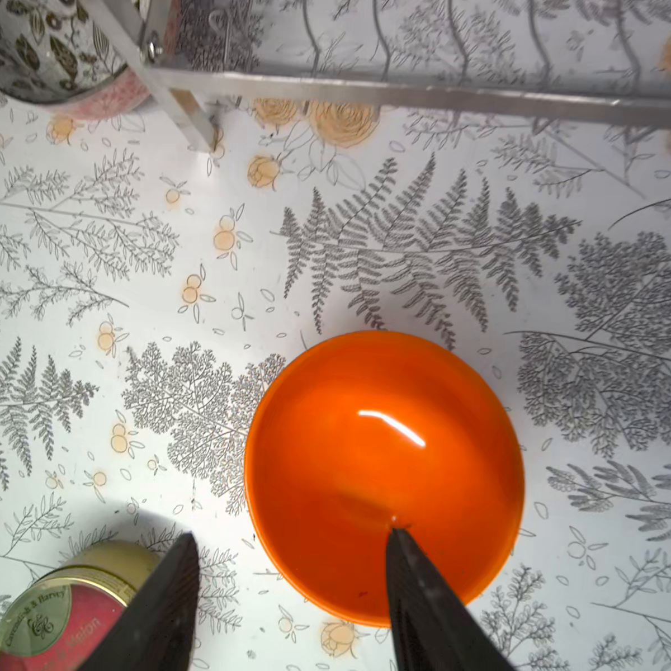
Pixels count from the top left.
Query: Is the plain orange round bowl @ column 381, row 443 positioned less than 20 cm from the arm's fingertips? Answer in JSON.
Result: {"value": true}
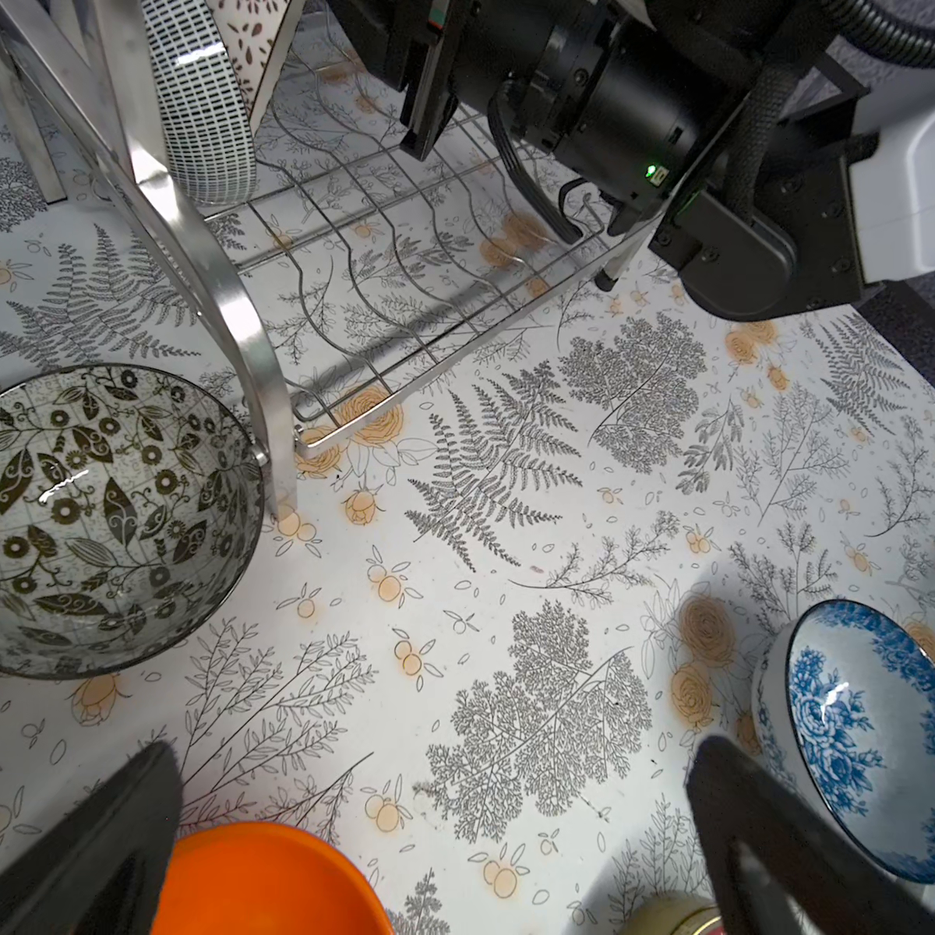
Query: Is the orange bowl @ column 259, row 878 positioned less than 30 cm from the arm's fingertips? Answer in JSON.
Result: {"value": true}
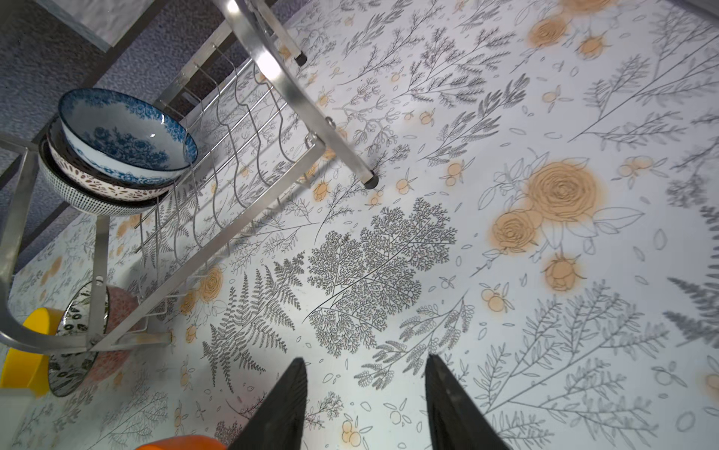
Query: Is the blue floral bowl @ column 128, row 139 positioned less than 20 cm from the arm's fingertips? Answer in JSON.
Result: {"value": false}
